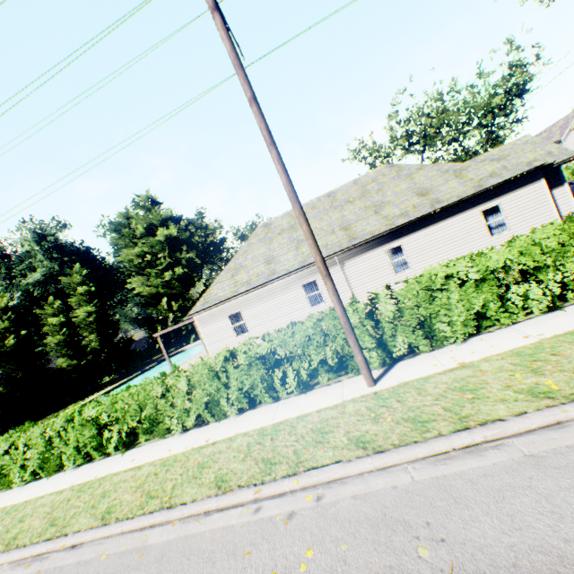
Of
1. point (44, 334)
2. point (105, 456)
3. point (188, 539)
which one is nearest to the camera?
point (188, 539)

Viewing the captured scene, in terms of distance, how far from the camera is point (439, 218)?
49.5 ft

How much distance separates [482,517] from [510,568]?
50 centimetres

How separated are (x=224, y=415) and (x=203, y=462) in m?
1.86

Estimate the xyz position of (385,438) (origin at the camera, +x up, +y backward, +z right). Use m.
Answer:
(-2.39, -4.55, 1.56)

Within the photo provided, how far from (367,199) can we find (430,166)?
13.7 feet

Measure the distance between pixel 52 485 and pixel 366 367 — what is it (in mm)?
9964

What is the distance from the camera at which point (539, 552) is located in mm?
2477

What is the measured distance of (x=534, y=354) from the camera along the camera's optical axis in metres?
5.08

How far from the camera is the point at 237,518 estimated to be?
4.33 m

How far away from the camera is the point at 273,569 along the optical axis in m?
3.31

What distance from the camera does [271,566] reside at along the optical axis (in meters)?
3.36

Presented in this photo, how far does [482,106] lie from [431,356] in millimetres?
33859

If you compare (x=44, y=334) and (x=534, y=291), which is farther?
(x=44, y=334)

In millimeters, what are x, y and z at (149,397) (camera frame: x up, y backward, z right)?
(-3280, -8500, -4077)

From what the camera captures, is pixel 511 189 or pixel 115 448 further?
pixel 511 189

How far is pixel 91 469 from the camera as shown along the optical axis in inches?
336

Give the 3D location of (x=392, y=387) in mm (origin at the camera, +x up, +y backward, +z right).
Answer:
(-2095, -6012, 2207)

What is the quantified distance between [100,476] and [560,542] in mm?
9573

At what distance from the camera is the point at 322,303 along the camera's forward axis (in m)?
16.7

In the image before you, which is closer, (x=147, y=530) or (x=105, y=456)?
(x=147, y=530)

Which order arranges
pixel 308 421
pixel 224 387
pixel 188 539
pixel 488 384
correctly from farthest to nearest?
1. pixel 224 387
2. pixel 308 421
3. pixel 488 384
4. pixel 188 539

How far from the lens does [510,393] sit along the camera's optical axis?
14.3ft
